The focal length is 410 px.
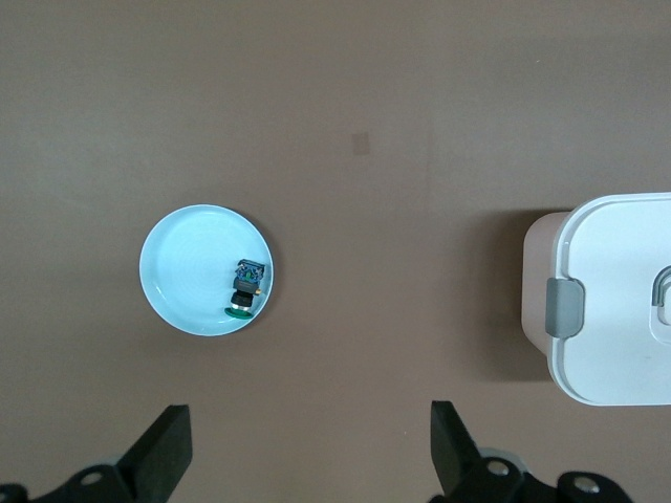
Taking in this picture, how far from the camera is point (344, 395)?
603 mm

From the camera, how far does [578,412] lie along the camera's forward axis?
0.61 meters

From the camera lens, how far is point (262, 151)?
0.56 metres

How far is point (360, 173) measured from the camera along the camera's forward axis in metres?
0.56

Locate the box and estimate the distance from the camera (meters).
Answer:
[618, 304], 0.427 meters

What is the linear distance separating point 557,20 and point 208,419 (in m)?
0.75

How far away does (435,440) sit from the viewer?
0.468 feet

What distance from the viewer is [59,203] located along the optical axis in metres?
0.56

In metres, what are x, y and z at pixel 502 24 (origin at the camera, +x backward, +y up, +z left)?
(-0.537, 0.309, -0.218)

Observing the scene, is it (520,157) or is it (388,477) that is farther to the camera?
(388,477)

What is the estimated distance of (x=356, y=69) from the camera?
54.2 cm

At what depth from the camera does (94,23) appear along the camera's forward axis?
531 mm

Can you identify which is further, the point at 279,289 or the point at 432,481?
the point at 432,481

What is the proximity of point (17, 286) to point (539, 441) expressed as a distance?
0.81 meters

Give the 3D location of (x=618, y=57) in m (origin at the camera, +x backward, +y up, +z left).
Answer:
(-0.544, 0.268, -0.377)

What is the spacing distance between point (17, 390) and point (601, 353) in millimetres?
782

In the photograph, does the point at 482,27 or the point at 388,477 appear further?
the point at 388,477

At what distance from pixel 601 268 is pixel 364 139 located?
324mm
